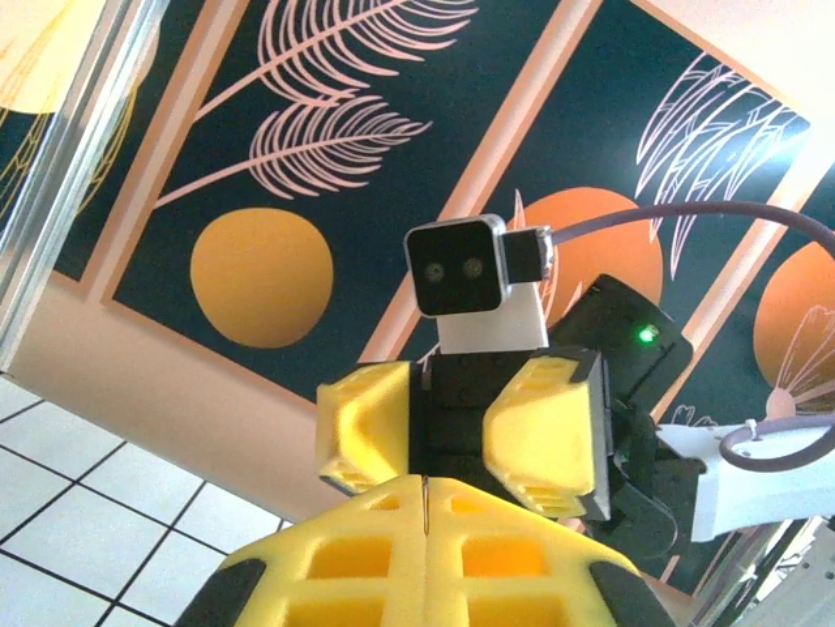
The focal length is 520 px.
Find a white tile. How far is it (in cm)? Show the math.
Position in the image: (85, 538)
Edges: (38, 516), (140, 563)
Size in pixels = √((140 - 38)² + (563 - 516)²) = 112 px
True size ≈ 9.4 cm
Distance = focal length · true size / size in pixels = 520 · 9.4 / 112 = 43.6 cm
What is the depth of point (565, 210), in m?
0.64
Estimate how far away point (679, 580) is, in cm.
74.5
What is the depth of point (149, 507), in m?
0.51
